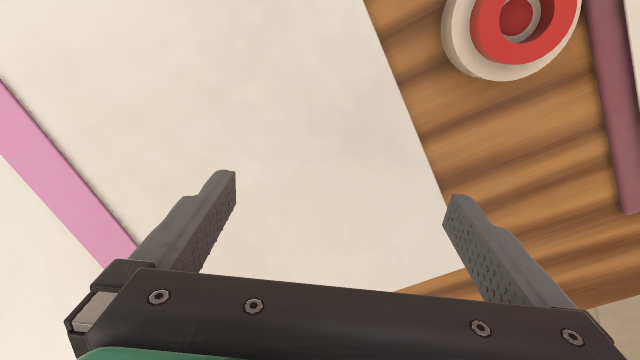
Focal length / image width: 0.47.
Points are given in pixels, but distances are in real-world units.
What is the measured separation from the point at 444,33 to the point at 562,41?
0.276 ft

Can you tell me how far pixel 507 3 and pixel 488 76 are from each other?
0.05 m

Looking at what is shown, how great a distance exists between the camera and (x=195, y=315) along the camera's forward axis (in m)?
0.07

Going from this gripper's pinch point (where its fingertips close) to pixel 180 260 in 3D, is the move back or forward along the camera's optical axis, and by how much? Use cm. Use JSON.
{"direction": "back", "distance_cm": 6.3}

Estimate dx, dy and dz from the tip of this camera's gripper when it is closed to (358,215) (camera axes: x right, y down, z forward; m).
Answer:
(0.029, 0.028, 0.165)

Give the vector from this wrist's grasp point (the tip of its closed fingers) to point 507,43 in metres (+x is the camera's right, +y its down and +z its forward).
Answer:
(0.122, -0.107, 0.058)

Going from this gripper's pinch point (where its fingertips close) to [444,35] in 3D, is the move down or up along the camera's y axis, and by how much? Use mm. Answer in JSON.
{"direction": "up", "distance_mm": 127}

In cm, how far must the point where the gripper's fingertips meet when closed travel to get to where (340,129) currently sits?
14.4

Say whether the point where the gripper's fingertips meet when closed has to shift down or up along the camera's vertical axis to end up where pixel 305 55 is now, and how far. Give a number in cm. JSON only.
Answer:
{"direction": "up", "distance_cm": 11.8}

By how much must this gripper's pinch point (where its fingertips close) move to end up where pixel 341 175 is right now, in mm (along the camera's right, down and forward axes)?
(10, -14, 149)

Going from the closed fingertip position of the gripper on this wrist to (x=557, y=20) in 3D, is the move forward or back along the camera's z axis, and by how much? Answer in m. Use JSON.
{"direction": "forward", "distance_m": 0.051}

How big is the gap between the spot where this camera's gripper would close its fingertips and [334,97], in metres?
0.15

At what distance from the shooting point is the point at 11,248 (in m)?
0.38

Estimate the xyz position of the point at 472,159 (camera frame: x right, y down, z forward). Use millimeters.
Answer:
(147, -20, 301)

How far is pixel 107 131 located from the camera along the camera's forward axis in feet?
1.02

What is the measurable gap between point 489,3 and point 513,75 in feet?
0.20

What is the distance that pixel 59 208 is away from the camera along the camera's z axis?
34.4 centimetres

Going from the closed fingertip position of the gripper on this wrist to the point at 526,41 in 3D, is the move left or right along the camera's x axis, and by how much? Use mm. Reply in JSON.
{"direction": "right", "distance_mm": 139}

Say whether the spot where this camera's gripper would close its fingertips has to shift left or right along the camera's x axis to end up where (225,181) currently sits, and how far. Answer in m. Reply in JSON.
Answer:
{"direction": "left", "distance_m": 0.056}

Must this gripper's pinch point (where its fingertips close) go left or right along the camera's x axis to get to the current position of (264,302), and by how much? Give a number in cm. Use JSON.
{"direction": "left", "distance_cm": 2.4}
